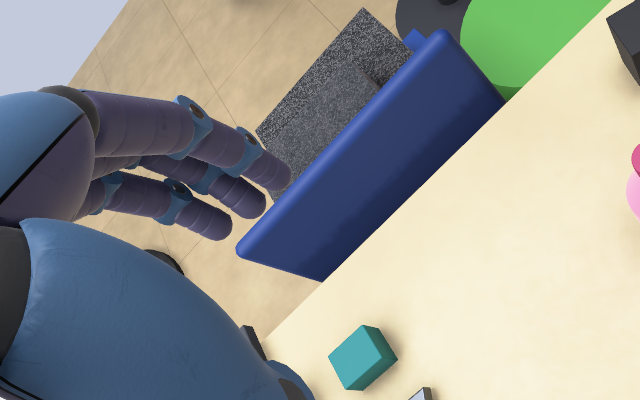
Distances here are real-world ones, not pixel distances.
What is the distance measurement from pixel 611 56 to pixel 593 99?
6.0 centimetres

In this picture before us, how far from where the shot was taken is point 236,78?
2.50m

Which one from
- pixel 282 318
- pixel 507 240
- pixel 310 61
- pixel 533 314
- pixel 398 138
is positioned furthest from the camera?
pixel 310 61

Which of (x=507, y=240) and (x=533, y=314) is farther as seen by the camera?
(x=507, y=240)

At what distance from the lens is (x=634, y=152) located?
42.8 centimetres

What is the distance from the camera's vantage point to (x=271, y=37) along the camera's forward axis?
243.0 centimetres

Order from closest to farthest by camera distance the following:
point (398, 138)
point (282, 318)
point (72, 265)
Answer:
point (72, 265)
point (398, 138)
point (282, 318)

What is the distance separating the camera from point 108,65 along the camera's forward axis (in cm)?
338.1

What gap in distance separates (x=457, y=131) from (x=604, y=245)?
0.946ft

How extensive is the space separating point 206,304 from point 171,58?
303.8cm

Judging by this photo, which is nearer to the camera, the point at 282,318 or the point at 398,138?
the point at 398,138

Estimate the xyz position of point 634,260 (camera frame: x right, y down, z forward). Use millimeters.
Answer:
(349, 67, 601)

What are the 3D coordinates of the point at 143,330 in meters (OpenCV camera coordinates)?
(-0.027, 0.020, 0.083)

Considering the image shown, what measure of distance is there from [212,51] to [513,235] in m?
2.29

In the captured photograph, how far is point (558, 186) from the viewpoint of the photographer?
677 millimetres

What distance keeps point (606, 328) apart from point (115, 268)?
0.64 metres

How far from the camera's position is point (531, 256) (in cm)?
67.2

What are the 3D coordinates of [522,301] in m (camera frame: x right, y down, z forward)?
(0.248, 0.124, 0.662)

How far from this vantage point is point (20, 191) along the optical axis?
0.09 m

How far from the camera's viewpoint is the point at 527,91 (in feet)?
2.43

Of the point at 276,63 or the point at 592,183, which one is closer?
the point at 592,183

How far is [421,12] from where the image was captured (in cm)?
186.7

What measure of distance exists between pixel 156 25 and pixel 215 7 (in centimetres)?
53.4
